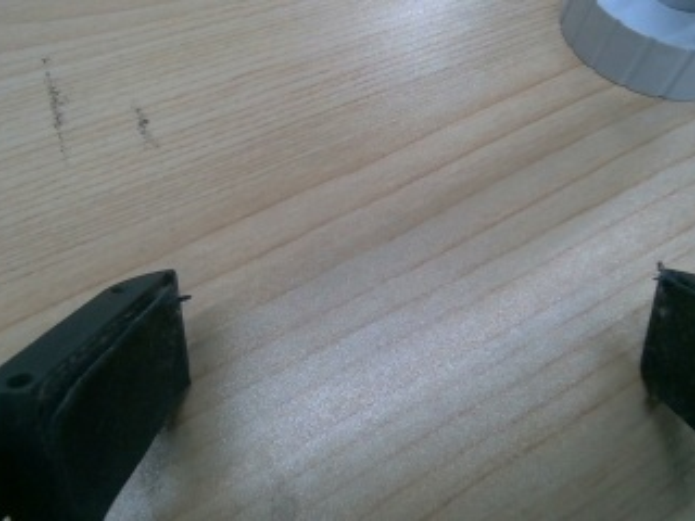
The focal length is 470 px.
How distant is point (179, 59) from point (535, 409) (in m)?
0.131

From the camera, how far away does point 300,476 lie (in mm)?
87

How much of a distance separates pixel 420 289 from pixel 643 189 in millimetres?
62

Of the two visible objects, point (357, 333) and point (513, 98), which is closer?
point (357, 333)

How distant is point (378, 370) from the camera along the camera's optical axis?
3.74 inches

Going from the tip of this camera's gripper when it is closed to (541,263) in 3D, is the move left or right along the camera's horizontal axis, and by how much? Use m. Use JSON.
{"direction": "right", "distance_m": 0.030}

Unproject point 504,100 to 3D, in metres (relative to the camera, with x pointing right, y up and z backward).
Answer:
(0.043, 0.043, -0.126)

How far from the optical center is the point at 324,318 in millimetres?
101

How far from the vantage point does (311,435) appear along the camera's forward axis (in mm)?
90

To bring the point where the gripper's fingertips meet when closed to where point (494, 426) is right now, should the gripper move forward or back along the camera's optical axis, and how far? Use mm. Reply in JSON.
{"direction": "back", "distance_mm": 24}

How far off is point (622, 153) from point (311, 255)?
8.3 centimetres

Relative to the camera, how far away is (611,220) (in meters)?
0.108

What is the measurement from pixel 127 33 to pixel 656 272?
6.24 inches

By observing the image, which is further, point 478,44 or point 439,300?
point 478,44

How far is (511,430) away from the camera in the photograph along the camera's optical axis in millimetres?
89

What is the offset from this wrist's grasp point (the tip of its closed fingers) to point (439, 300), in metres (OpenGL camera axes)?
(0.007, -0.001, 0.012)

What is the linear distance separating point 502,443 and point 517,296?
3.1cm

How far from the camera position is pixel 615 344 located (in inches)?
3.75

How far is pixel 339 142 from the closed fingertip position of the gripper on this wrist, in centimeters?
4.2

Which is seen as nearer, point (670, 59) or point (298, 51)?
point (670, 59)

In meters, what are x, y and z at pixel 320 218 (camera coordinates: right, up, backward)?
(-0.006, 0.010, -0.112)

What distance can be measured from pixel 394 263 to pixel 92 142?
0.086 m

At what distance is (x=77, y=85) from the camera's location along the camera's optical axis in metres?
0.134

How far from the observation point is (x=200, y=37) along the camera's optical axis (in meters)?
0.142

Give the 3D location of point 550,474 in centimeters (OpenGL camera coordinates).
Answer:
(3.7, -3.9, -8.5)
